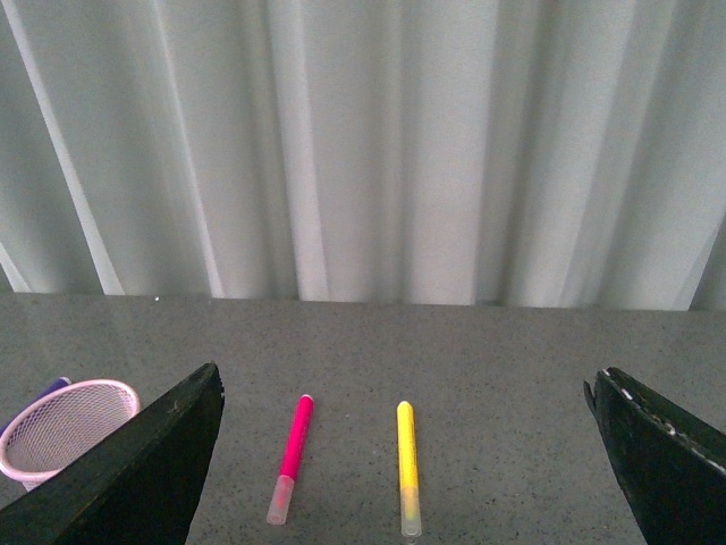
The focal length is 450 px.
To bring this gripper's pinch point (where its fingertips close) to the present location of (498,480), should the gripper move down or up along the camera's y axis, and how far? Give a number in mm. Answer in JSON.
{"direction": "down", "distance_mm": 156}

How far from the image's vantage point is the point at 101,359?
21.69 inches

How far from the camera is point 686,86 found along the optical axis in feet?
1.635

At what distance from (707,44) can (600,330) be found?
34.3 centimetres

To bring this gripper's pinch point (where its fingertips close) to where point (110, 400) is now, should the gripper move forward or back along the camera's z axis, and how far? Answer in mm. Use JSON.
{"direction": "forward", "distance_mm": 258}

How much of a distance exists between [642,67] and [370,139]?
30.7 centimetres

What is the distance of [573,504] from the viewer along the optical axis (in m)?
0.374

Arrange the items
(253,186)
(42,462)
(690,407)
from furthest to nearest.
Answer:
1. (253,186)
2. (690,407)
3. (42,462)

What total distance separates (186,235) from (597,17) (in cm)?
57.1

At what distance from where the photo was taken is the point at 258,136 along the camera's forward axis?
1.884 ft

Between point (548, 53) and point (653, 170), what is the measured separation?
19.8 centimetres

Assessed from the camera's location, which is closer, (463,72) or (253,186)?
(463,72)

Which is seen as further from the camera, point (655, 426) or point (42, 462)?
point (42, 462)

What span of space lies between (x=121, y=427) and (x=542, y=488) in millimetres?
400

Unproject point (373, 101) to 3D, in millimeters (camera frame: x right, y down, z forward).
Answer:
(12, -206, 527)

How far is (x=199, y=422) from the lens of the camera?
8.7cm

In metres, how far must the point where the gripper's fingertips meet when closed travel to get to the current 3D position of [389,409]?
0.389

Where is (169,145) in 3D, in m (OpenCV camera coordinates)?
(-0.251, -0.171, 0.581)

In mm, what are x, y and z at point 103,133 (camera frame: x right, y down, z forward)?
(-321, -179, 555)

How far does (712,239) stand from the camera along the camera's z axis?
1.824 ft

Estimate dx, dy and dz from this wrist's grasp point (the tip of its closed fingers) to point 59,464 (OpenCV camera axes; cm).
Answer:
(-23.5, 11.7, 23.4)

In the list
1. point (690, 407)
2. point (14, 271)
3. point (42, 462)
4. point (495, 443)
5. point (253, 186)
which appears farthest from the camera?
point (14, 271)

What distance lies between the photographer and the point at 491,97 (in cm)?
49.8

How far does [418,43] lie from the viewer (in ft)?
1.608

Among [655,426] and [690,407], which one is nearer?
[655,426]

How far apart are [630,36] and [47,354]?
2.493ft

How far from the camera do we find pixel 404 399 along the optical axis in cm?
48.4
